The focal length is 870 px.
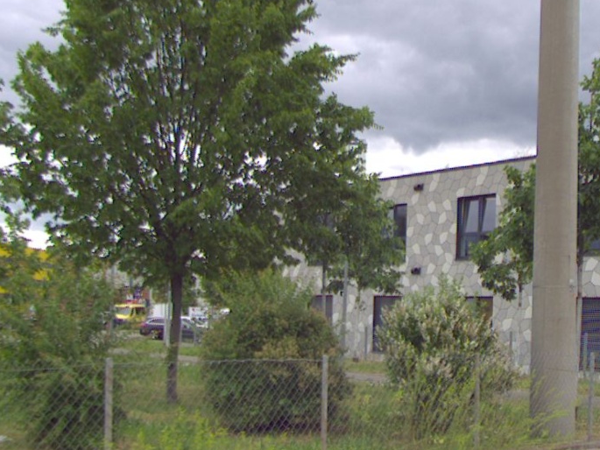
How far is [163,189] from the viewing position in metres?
13.9

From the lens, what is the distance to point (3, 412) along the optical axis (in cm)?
880

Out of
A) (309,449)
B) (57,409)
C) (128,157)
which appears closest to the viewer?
(57,409)

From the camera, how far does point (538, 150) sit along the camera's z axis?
11.2 m

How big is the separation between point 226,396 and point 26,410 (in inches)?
119

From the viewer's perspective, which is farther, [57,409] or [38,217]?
[38,217]

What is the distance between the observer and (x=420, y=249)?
36.3m

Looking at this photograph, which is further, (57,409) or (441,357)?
(441,357)

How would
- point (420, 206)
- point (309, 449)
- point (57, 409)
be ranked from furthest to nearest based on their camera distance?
1. point (420, 206)
2. point (309, 449)
3. point (57, 409)

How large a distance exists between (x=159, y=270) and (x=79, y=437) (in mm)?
6024

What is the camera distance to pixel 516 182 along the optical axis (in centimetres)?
1359

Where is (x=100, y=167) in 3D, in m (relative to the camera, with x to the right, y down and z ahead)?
(-3.22, -0.87, 14.50)

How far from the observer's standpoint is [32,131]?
1375 centimetres

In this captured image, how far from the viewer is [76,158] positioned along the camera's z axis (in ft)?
43.8

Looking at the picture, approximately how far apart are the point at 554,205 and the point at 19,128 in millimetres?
8246

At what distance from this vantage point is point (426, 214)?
119ft

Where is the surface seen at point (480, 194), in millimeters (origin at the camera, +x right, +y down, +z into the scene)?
(7086, -1121, 34063)

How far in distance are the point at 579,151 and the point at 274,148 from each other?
19.2 ft

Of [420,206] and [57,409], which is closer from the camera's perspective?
[57,409]

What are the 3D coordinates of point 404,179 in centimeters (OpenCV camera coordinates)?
(449, -185, 3747)

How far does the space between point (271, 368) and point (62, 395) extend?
276 centimetres

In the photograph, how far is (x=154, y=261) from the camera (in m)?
14.3

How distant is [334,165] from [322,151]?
1.39 ft
